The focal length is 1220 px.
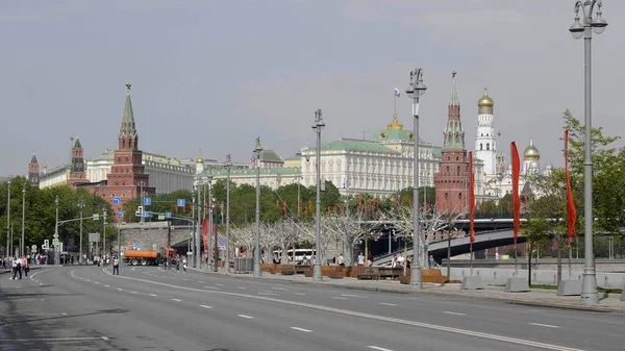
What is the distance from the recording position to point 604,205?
169 feet

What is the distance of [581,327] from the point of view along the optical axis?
26.9 meters

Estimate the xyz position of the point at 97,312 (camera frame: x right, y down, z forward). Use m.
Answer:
(-6.03, 3.85, 34.09)

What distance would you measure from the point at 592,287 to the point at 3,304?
18.8 m

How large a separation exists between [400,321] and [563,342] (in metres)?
6.64

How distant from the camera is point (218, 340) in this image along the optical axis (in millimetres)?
24297

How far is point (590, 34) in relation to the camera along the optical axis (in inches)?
1416

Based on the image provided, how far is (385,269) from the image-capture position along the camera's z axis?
7006 cm

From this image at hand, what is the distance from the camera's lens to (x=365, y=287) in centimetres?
5462

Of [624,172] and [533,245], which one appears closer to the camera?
[624,172]

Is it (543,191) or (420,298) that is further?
(543,191)

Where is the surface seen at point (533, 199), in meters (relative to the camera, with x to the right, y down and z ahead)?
(12.59, 1.36, 69.19)

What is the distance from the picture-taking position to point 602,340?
23.4 m

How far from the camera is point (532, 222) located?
5834 centimetres

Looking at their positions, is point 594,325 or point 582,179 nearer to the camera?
point 594,325

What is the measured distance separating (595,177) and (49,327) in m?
31.1

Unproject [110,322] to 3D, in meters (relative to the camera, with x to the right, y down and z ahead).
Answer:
(-4.96, 3.61, 29.92)

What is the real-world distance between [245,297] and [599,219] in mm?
18186

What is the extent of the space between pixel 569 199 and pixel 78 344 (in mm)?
24875

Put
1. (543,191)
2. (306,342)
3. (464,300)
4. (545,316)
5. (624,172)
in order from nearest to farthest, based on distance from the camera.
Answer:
(306,342)
(545,316)
(464,300)
(624,172)
(543,191)

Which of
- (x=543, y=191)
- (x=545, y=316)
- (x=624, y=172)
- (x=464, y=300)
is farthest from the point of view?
(x=543, y=191)

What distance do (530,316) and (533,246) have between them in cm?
3691

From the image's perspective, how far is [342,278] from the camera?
240ft
